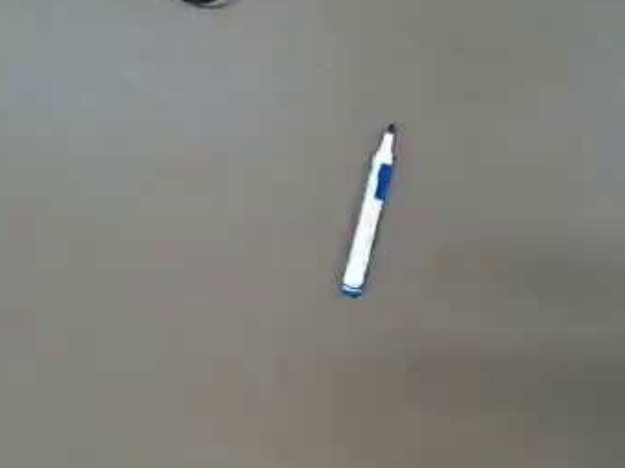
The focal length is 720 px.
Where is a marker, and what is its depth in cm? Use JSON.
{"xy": [369, 212], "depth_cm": 56.0}
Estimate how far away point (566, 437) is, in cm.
58.7
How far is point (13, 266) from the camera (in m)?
0.595
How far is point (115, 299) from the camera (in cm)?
59.3
